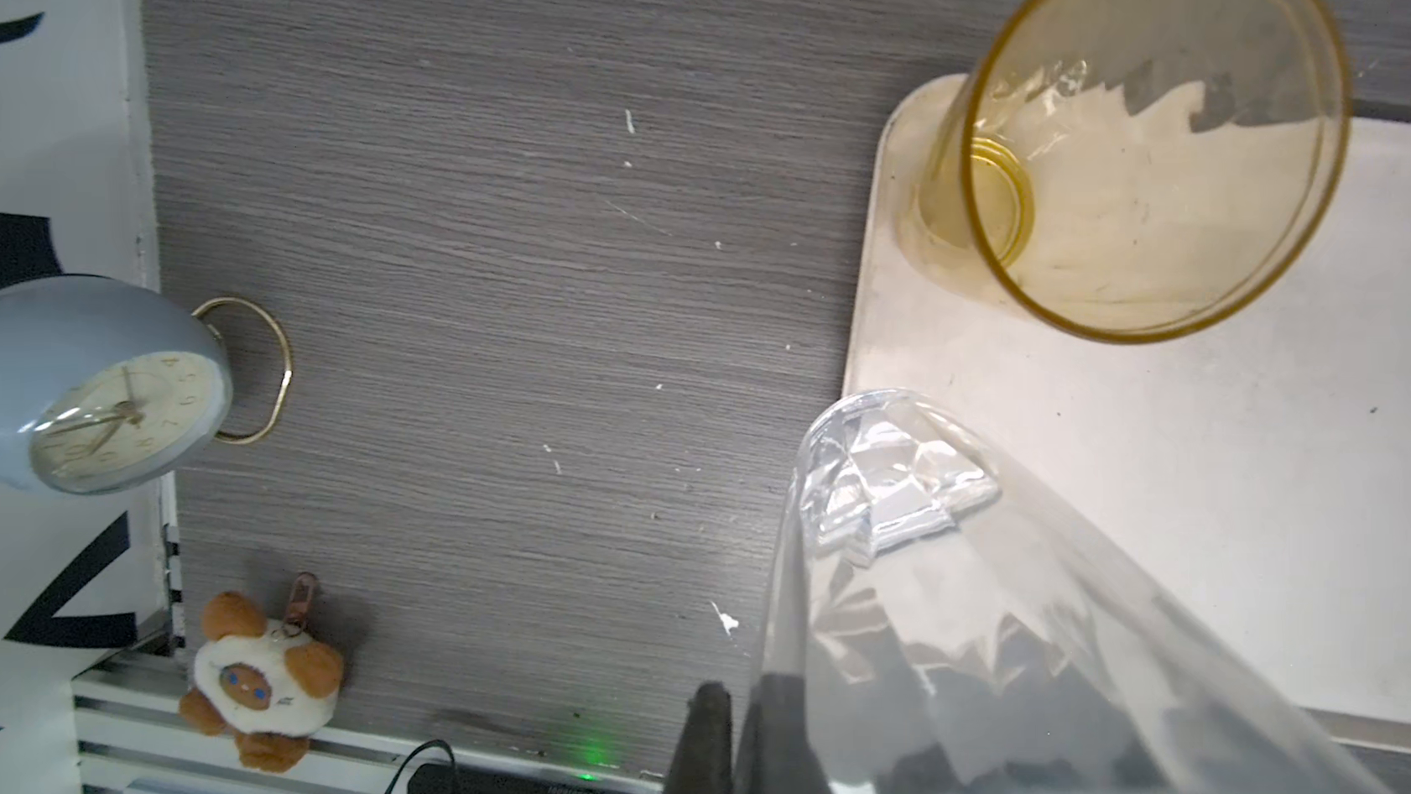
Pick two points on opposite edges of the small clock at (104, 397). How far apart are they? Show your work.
Physical size ≈ 8.7 cm
Edges: (104, 277), (104, 492)
Size in the image = 492 − 277 = 215 px
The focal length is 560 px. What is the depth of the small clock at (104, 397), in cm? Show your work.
Depth = focal length × physical size / size in the image = 560 × 8.7 / 215 = 22.7 cm
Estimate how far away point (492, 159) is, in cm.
27.2
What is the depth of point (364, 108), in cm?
27.2
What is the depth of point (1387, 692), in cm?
28.9
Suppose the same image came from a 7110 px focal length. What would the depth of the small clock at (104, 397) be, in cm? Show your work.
Depth = focal length × physical size / size in the image = 7110 × 8.7 / 215 = 287.7 cm
